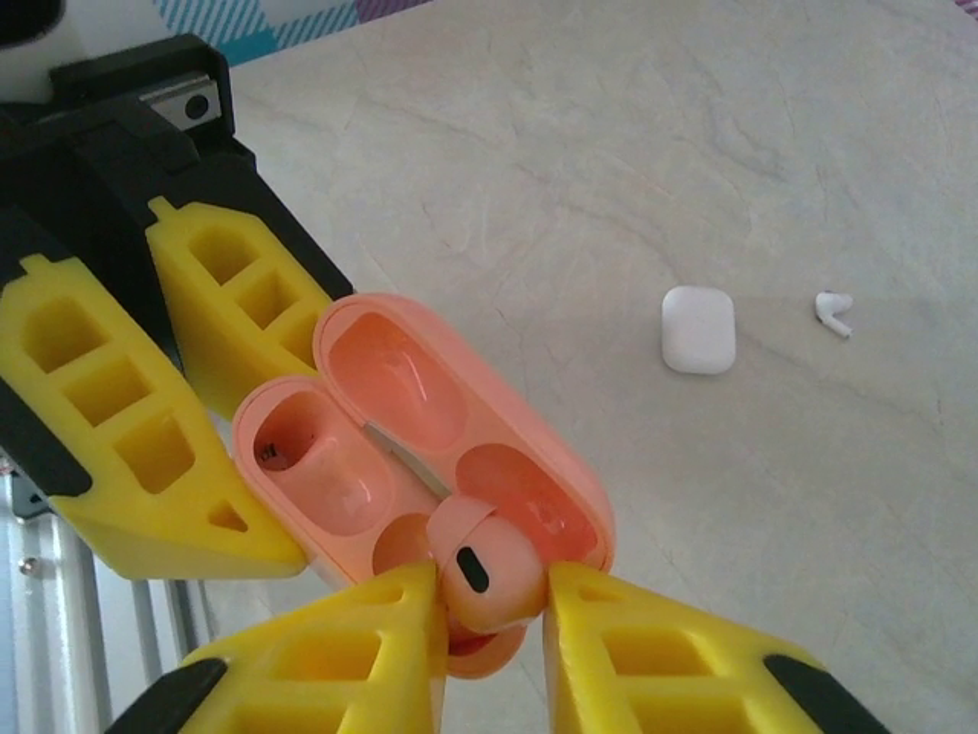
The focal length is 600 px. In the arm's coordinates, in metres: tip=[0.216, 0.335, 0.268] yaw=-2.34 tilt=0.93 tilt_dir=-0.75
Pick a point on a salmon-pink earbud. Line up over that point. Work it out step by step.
Salmon-pink earbud: pixel (488, 561)
Going straight down, the gripper lands at: (491, 595)
Gap right in the image ≈ -0.001 m
Gap up in the image ≈ 0.004 m
Image right, in the arm's axes = (cos(yaw), sin(yaw)) = (cos(-2.34), sin(-2.34)) = (-0.696, -0.718)
Image up, in the arm's axes = (-sin(yaw), cos(yaw)) = (0.718, -0.696)
Move = gap right × image right + gap up × image up = -0.001 × (-0.696, -0.718) + 0.004 × (0.718, -0.696) = (0.004, -0.002) m
New position = tip + move = (0.216, 0.335) + (0.004, -0.002) = (0.220, 0.333) m
Distance to move = √(0.004² + (-0.002)²) = 0.004 m
Lined up to begin with (within 0.02 m)? 0.004 < 0.02, so yes
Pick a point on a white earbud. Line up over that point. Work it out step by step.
White earbud: pixel (833, 312)
Going straight down, the gripper lands at: (491, 595)
Gap right in the image ≈ 0.217 m
Gap up in the image ≈ 0.196 m
Image right, in the arm's axes = (cos(yaw), sin(yaw)) = (cos(-2.34), sin(-2.34)) = (-0.696, -0.718)
Image up, in the arm's axes = (-sin(yaw), cos(yaw)) = (0.718, -0.696)
Move = gap right × image right + gap up × image up = 0.217 × (-0.696, -0.718) + 0.196 × (0.718, -0.696) = (-0.010, -0.292) m
New position = tip + move = (0.216, 0.335) + (-0.010, -0.292) = (0.206, 0.043) m
Distance to move = √((-0.010)² + (-0.292)²) = 0.292 m
Lined up to begin with (within 0.02 m)? 0.292 ≥ 0.02, so no
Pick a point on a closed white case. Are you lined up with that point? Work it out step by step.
Closed white case: pixel (697, 328)
Going straight down, the gripper lands at: (491, 595)
Gap right in the image ≈ 0.124 m
Gap up in the image ≈ 0.183 m
Image right, in the arm's axes = (cos(yaw), sin(yaw)) = (cos(-2.34), sin(-2.34)) = (-0.696, -0.718)
Image up, in the arm's axes = (-sin(yaw), cos(yaw)) = (0.718, -0.696)
Move = gap right × image right + gap up × image up = 0.124 × (-0.696, -0.718) + 0.183 × (0.718, -0.696) = (0.045, -0.216) m
New position = tip + move = (0.216, 0.335) + (0.045, -0.216) = (0.261, 0.119) m
Distance to move = √(0.045² + (-0.216)²) = 0.221 m
Lined up (within 0.02 m)? 0.221 ≥ 0.02, so no
